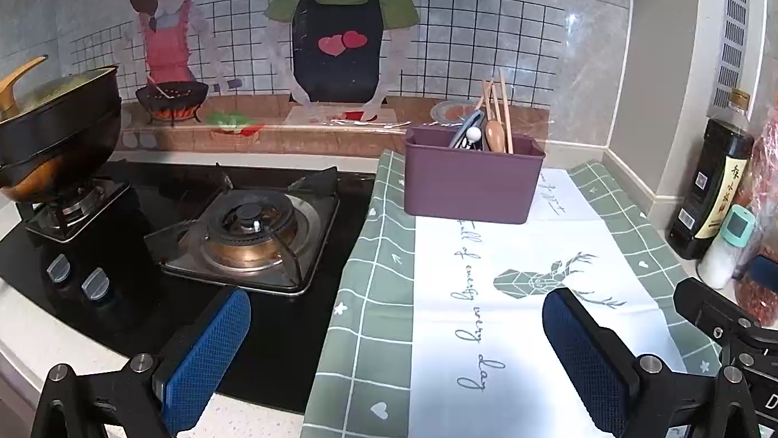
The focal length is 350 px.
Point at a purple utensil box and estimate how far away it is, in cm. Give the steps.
Location: (473, 175)
Opposite edges: (404, 168), (537, 181)
Size in pixels = sqrt((537 - 404)**2 + (181 - 168)**2) = 134 px
True size ~ 18.0 cm
Depth = focal length * true size / size in pixels = 350 * 18.0 / 134 = 47.0 cm
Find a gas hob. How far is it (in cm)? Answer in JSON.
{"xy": [249, 226], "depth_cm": 40.1}
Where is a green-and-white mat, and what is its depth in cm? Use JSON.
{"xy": [505, 340], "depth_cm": 29.7}
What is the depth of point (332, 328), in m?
0.292
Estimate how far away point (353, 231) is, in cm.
44.7
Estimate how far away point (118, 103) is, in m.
0.475
